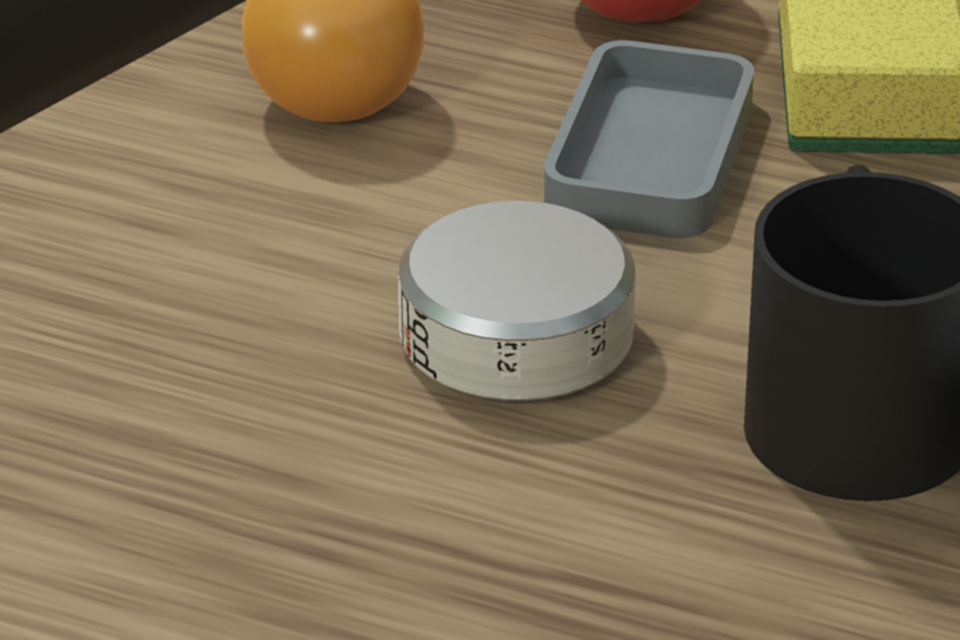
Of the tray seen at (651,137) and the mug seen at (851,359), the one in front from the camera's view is the mug.
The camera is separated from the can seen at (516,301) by 46.3 inches.
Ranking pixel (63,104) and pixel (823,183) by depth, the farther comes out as pixel (63,104).
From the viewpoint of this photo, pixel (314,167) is 51.6 inches away.
